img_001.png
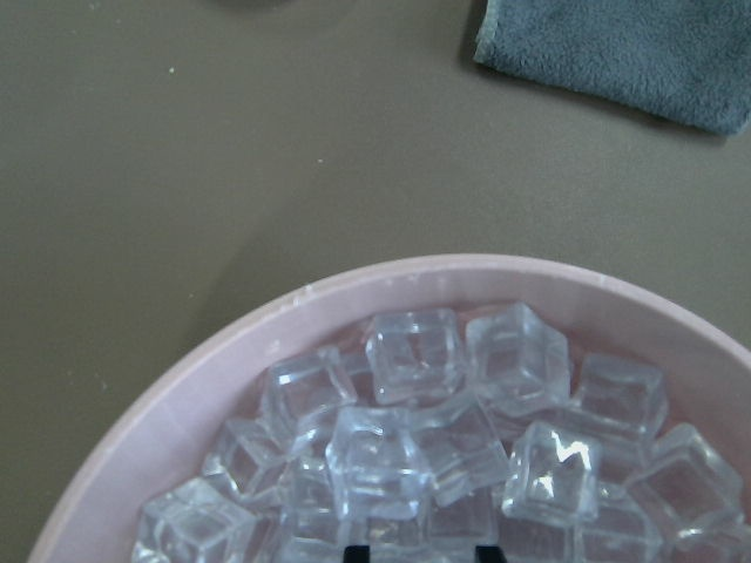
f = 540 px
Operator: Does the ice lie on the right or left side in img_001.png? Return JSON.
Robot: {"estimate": "right"}
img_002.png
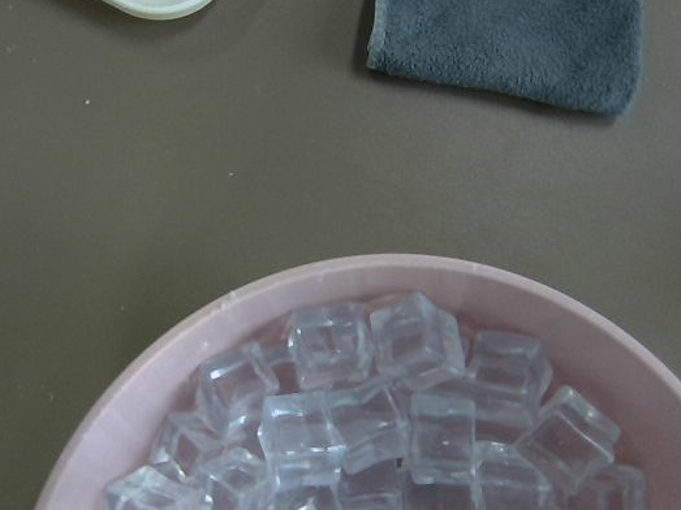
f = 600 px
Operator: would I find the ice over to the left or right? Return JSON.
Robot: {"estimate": "right"}
